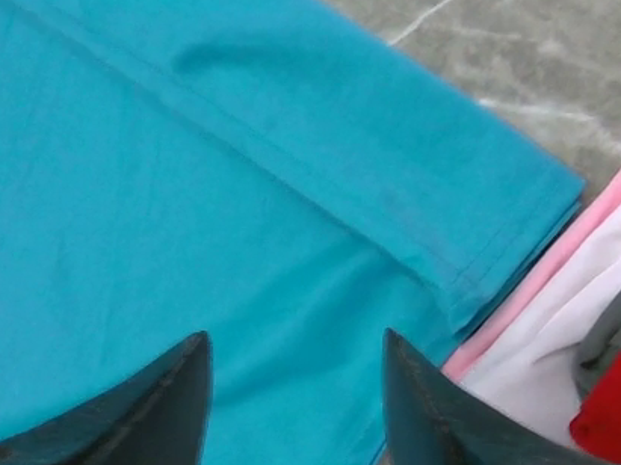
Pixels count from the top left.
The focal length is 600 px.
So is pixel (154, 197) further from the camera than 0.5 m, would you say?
nope
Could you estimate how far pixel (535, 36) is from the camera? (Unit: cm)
approx. 25.7 cm
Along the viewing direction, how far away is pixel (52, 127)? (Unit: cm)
approx. 28.0 cm
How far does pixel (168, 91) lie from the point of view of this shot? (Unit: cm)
approx. 26.7 cm
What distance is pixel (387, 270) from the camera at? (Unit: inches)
approx. 10.0 in
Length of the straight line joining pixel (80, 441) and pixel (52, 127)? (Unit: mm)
approx. 233 mm
